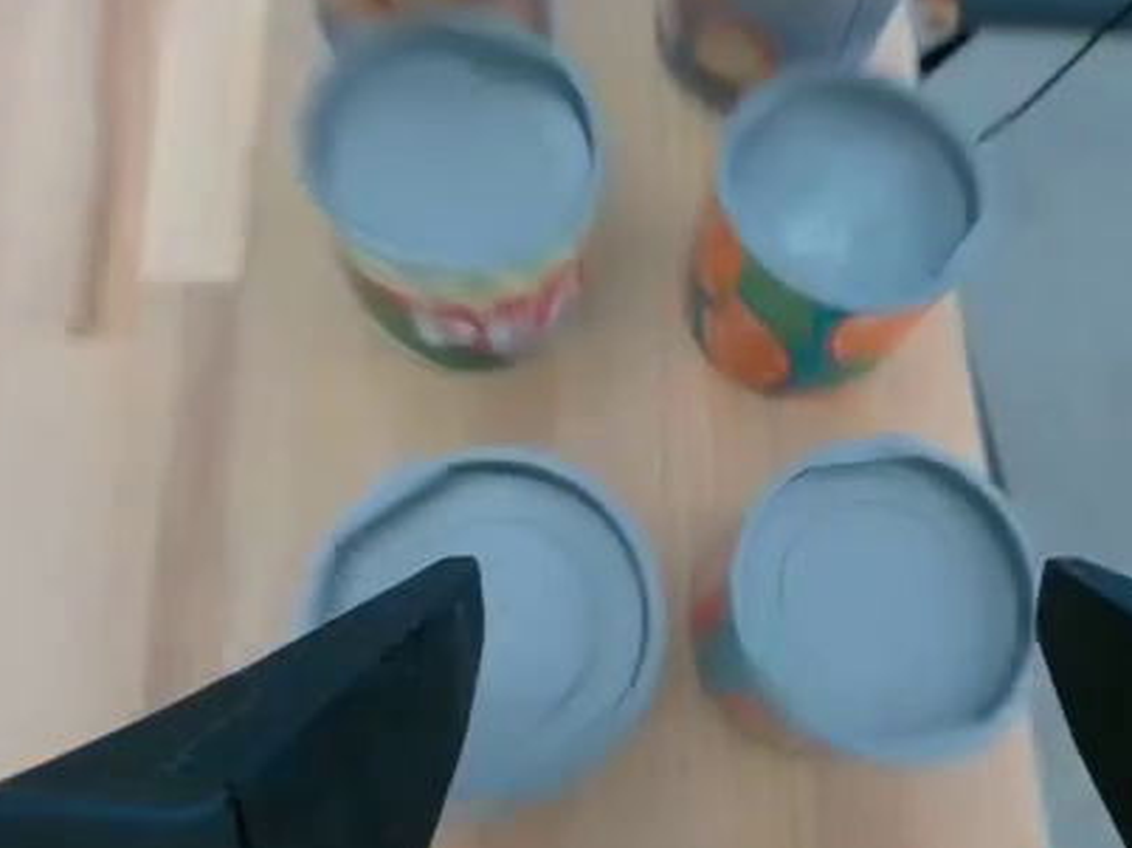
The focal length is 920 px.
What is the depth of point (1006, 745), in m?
0.23
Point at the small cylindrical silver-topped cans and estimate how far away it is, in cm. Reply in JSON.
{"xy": [449, 161], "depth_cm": 19.2}
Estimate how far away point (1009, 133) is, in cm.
156.6
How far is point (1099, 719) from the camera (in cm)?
9.4
